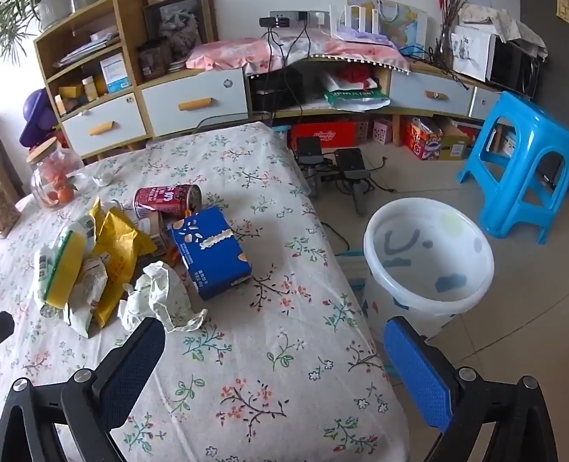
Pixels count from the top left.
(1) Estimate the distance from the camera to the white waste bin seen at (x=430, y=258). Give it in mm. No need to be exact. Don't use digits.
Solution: four hundred eighteen millimetres
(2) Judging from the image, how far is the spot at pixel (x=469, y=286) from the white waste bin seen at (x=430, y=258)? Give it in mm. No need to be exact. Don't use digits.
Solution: one hundred seven millimetres
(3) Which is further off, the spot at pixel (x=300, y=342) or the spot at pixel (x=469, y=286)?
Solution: the spot at pixel (x=469, y=286)
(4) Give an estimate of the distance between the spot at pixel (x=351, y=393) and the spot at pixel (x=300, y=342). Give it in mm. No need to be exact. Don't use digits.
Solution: sixty-four millimetres
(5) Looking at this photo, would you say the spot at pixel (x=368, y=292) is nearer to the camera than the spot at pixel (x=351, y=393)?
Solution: no
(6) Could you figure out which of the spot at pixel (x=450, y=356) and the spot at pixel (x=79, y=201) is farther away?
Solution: the spot at pixel (x=450, y=356)
